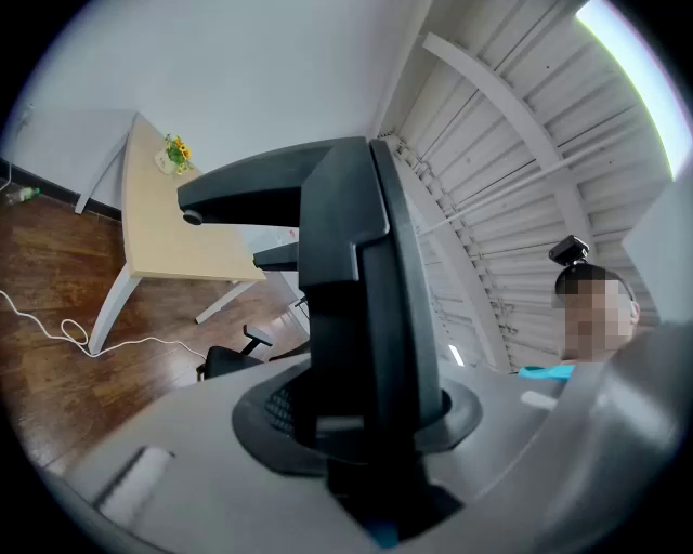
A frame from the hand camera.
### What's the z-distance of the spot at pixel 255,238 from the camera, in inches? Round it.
75 in

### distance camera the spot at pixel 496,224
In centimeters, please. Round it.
129 cm

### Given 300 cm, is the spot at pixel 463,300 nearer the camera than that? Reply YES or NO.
YES

